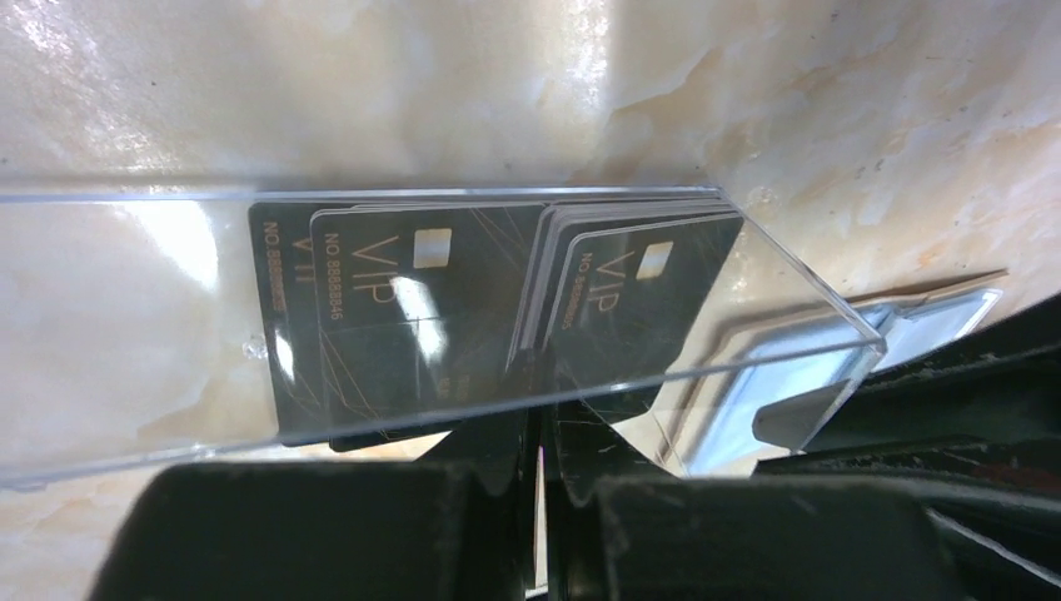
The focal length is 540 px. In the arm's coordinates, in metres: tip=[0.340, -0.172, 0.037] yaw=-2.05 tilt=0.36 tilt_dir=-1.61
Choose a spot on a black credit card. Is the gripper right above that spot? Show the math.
Black credit card: pixel (422, 269)
Where the gripper would land: (517, 321)
Gap right in the image ≈ -0.025 m
Gap up in the image ≈ 0.031 m
Image right, in the arm's axes = (cos(yaw), sin(yaw)) = (cos(-2.05), sin(-2.05)) = (-0.461, -0.887)
Image up, in the arm's axes = (-sin(yaw), cos(yaw)) = (0.887, -0.461)
Move = gap right × image right + gap up × image up = -0.025 × (-0.461, -0.887) + 0.031 × (0.887, -0.461) = (0.039, 0.008) m
Goal = tip + move = (0.340, -0.172) + (0.039, 0.008) = (0.379, -0.164) m
Distance to move = √(0.039² + 0.008²) = 0.040 m
Lined up (within 0.02 m)? 0.040 ≥ 0.02, so no
